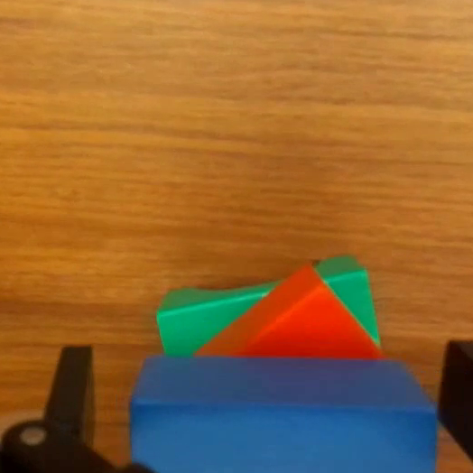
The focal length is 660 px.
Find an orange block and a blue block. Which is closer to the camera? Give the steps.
Orange block: pixel (299, 323), depth ≈ 16.1 cm
Blue block: pixel (282, 436), depth ≈ 13.8 cm
Compare the depths: 13.8 < 16.1
Closer: blue block
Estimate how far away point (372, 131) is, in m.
0.202
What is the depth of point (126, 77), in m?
0.208
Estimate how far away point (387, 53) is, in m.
0.197
